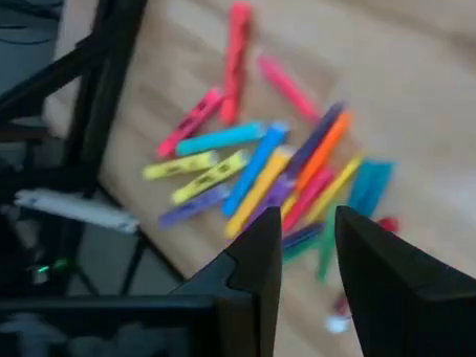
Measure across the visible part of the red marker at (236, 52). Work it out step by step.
Physical size ≈ 12.3 cm
Edge pixels: (230, 124), (241, 1)
Apparent size = sqrt((241 - 230)^2 + (124 - 1)^2) = 123 px
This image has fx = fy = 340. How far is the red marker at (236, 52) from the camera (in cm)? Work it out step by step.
Distance from the camera = focal length * physical size / apparent size = 340 * 12.3 / 123 = 34.0 cm
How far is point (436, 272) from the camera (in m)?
0.067
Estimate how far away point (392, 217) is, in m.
0.293
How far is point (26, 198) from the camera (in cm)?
45.0
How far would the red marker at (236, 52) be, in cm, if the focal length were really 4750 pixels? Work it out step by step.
Distance from the camera = focal length * physical size / apparent size = 4750 * 12.3 / 123 = 475.0 cm
